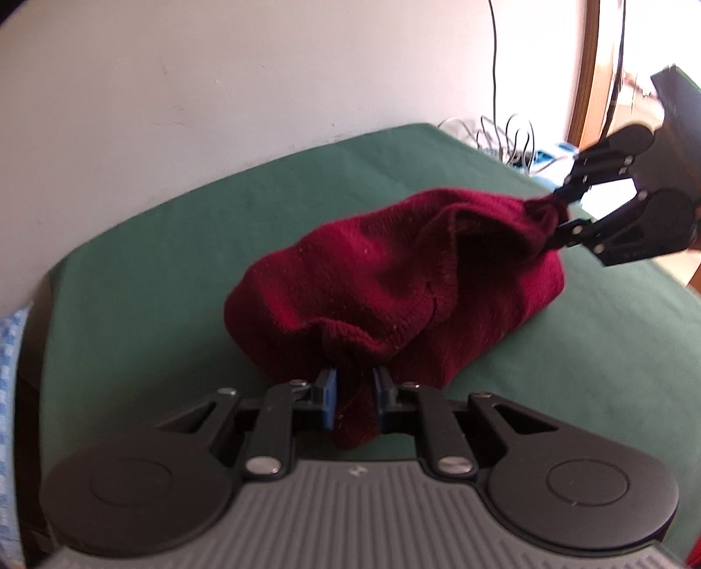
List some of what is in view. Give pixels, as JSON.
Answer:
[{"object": "maroon knit garment", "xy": [386, 280]}]

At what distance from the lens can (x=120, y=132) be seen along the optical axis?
380mm

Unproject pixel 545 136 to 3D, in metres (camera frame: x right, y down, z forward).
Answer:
(0.619, -0.494, 0.913)

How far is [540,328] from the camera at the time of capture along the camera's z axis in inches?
9.92

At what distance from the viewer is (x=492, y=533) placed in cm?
4.0

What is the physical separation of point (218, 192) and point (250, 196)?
2.61 inches

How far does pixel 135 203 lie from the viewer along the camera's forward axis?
0.46 m

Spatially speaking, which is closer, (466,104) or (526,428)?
(526,428)

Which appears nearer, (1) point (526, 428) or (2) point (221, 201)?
(1) point (526, 428)

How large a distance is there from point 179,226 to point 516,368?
0.42 metres

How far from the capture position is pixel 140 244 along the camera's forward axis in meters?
0.36

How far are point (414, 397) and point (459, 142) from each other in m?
0.57

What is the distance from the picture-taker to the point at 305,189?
43.8 centimetres

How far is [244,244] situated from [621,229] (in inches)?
14.32

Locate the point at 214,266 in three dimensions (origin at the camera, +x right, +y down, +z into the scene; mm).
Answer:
(-156, -16, 322)

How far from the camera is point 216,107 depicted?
452 millimetres

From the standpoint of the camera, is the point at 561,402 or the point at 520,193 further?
the point at 520,193

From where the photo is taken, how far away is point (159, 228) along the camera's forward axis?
0.39 m
